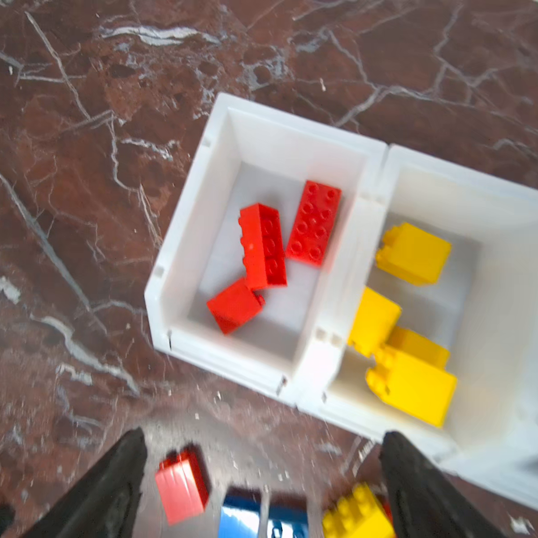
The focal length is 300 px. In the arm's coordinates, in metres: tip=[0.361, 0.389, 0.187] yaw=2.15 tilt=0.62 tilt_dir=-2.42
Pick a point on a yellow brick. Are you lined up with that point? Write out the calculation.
Yellow brick: at (379, 312)
Where the gripper would land if lowered vertically: (274, 370)
Error right in the picture ≈ 0.078 m
Error up in the picture ≈ 0.039 m
Picture right, in the arm's axes = (cos(yaw), sin(yaw)) = (cos(2.15), sin(2.15)) = (-0.547, 0.837)
Picture up, in the arm's axes = (-sin(yaw), cos(yaw)) = (-0.837, -0.547)
Move = error right × picture right + error up × picture up = 0.078 × (-0.547, 0.837) + 0.039 × (-0.837, -0.547) = (-0.075, 0.044) m
Goal = tip + move = (0.361, 0.389) + (-0.075, 0.044) = (0.286, 0.433) m
Length of the move = √((-0.075)² + 0.044²) = 0.087 m
Lined up (within 0.02 m)? 0.087 ≥ 0.02, so no
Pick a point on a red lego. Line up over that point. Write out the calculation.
Red lego: at (319, 202)
Where the gripper would land if lowered vertically: (274, 370)
Error right in the picture ≈ 0.038 m
Error up in the picture ≈ 0.124 m
Picture right, in the arm's axes = (cos(yaw), sin(yaw)) = (cos(2.15), sin(2.15)) = (-0.547, 0.837)
Picture up, in the arm's axes = (-sin(yaw), cos(yaw)) = (-0.837, -0.547)
Move = error right × picture right + error up × picture up = 0.038 × (-0.547, 0.837) + 0.124 × (-0.837, -0.547) = (-0.125, -0.036) m
Goal = tip + move = (0.361, 0.389) + (-0.125, -0.036) = (0.236, 0.353) m
Length of the move = √((-0.125)² + (-0.036)²) = 0.130 m
Lined up already (within 0.02 m)? 0.130 ≥ 0.02, so no
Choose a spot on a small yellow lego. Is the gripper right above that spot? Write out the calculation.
Small yellow lego: at (412, 256)
Where the gripper would land if lowered vertically: (274, 370)
Error right in the picture ≈ 0.105 m
Error up in the picture ≈ 0.078 m
Picture right, in the arm's axes = (cos(yaw), sin(yaw)) = (cos(2.15), sin(2.15)) = (-0.547, 0.837)
Picture up, in the arm's axes = (-sin(yaw), cos(yaw)) = (-0.837, -0.547)
Move = error right × picture right + error up × picture up = 0.105 × (-0.547, 0.837) + 0.078 × (-0.837, -0.547) = (-0.123, 0.045) m
Goal = tip + move = (0.361, 0.389) + (-0.123, 0.045) = (0.238, 0.434) m
Length of the move = √((-0.123)² + 0.045²) = 0.131 m
Lined up (within 0.02 m)? 0.131 ≥ 0.02, so no
